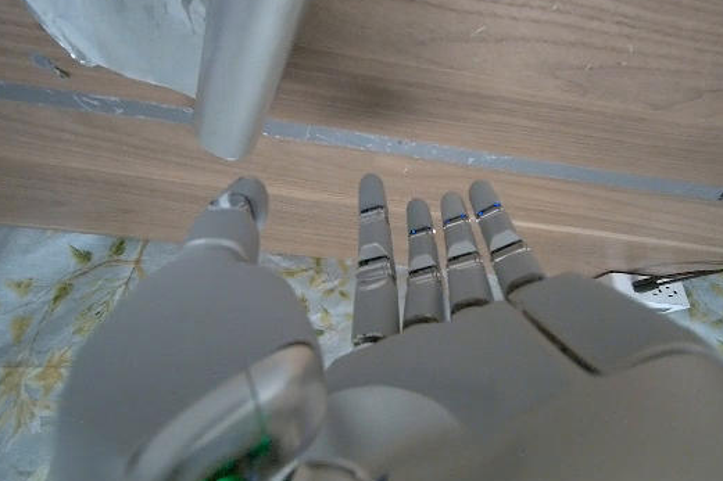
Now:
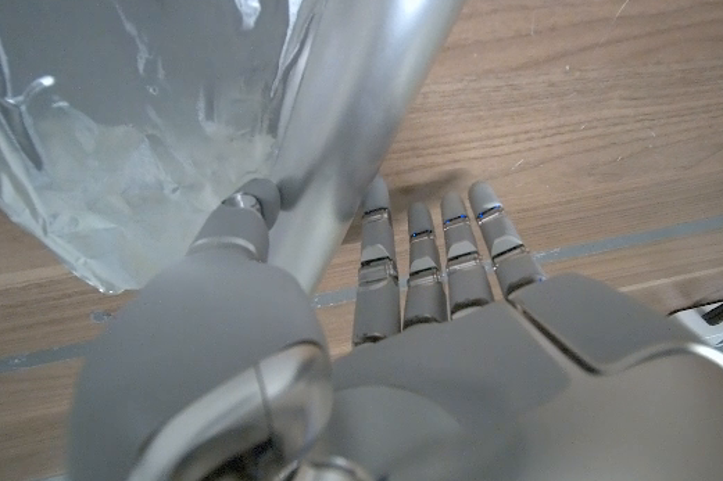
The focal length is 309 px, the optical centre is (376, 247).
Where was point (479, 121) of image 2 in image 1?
out of view
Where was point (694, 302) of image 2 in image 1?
[633, 269]
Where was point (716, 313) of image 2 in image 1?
[644, 283]
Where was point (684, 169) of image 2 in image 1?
[654, 109]
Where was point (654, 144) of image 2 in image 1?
[628, 63]
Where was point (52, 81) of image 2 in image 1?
out of view
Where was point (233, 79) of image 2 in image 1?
out of view
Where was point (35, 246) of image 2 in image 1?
out of view
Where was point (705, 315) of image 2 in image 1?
[635, 282]
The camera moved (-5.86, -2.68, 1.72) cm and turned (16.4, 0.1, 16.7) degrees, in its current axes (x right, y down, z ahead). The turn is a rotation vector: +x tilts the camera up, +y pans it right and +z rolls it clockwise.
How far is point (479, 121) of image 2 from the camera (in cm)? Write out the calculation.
In image 1: out of view, so can't triangulate
Depth ≈ 16.9 cm
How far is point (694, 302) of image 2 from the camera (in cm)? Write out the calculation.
In image 1: (633, 269)
Lens distortion: small
With the camera's turn undone = (633, 269) rotated by (-16.4, -0.1, -16.7) degrees = (647, 281)
Shift in x = 647 - 694 = -47 px
Pixels from centre = 647 - 376 = 271 px
Depth = (focal length × move right - pixels from centre × move ahead) / shift = (309 × (-5.86) - 271 × 1.72) / (-47) = (-1810.74 - 466.12) / (-47) = -2276.86 / (-47) = 48.4 cm
